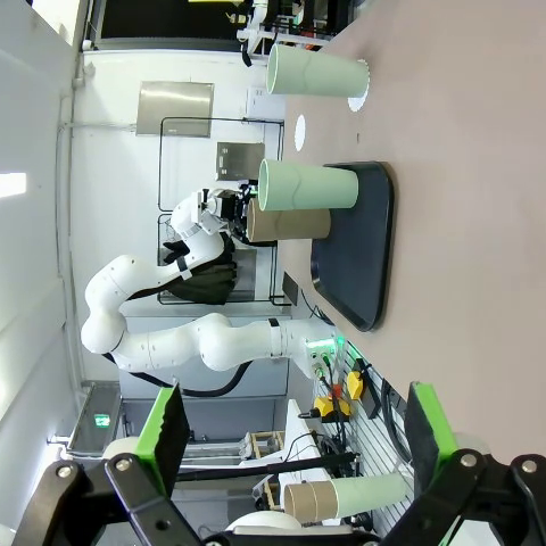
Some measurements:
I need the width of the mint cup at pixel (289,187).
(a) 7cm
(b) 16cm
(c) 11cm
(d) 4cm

a

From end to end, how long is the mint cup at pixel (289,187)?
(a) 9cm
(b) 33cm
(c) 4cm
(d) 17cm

d

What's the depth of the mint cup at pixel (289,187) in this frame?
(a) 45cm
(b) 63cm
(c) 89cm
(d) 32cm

b

